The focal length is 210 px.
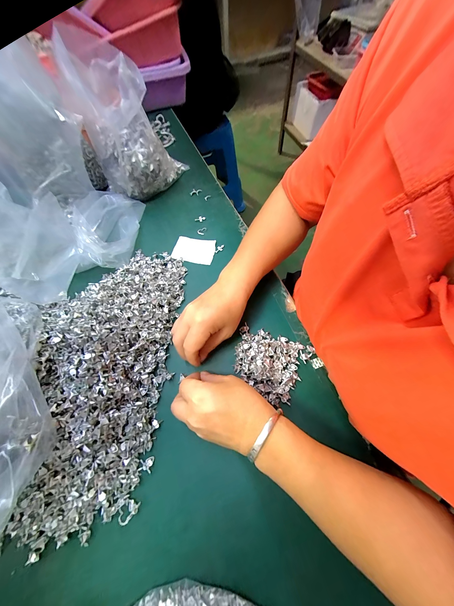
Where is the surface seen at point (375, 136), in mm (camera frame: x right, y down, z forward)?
(112, -127, 158)

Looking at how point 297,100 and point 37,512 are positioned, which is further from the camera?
point 297,100

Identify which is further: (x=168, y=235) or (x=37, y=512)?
(x=168, y=235)

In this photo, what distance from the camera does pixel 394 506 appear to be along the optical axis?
16.0cm

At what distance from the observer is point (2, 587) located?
0.216 metres

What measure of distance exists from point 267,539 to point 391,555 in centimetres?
12.4

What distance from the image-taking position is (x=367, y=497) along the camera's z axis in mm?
165

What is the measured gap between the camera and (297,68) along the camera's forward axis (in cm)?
112.7

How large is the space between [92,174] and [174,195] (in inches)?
6.75

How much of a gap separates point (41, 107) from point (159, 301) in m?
0.341

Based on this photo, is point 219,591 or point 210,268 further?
point 210,268

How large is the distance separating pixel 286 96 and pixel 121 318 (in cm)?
160.7

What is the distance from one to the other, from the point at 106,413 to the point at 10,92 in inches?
18.76

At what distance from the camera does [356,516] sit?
6.29 inches

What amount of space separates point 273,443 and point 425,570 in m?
0.116

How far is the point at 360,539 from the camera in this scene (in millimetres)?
159

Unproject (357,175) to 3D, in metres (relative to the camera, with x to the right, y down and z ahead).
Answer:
(0.110, -0.107, 0.176)

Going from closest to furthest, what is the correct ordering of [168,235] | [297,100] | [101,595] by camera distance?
[101,595]
[168,235]
[297,100]

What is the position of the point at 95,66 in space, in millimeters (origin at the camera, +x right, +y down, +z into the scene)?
(-210, -377, 334)

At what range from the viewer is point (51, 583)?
0.694ft

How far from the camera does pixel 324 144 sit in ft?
0.698

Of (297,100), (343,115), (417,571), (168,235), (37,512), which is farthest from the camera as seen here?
(297,100)

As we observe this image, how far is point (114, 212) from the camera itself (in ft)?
1.304
